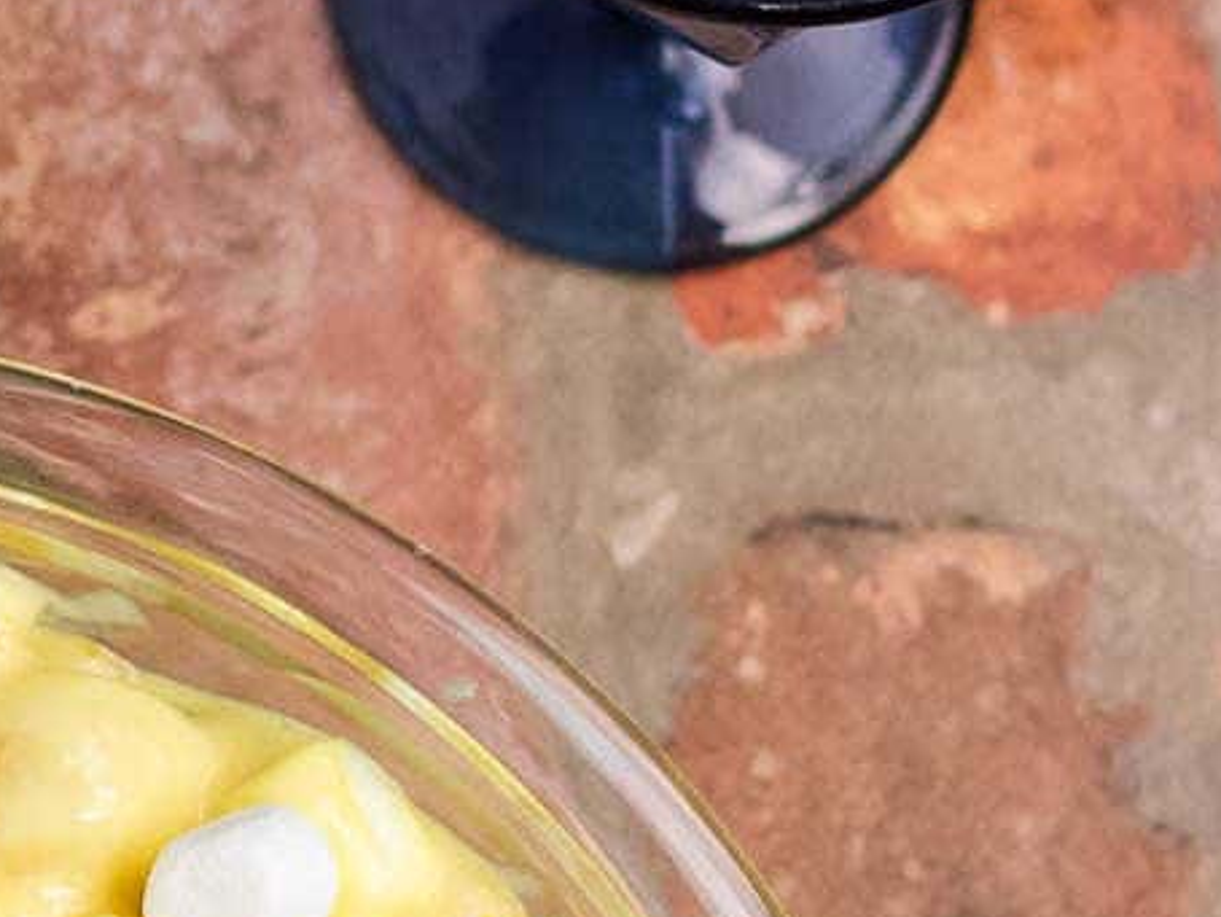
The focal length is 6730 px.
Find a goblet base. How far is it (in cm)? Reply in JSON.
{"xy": [603, 90], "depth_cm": 67.2}
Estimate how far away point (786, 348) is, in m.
0.68
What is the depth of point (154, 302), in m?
0.67
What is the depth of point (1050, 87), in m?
0.68
